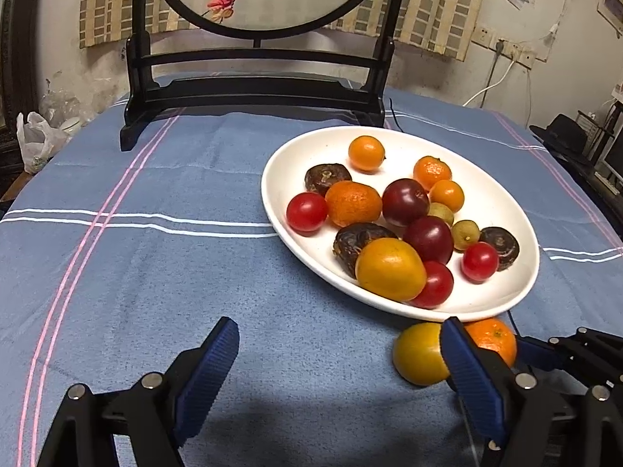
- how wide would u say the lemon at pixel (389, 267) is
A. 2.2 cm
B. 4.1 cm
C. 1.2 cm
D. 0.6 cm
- B. 4.1 cm
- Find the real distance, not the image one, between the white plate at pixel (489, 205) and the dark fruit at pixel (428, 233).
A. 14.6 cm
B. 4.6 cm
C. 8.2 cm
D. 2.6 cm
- A. 14.6 cm
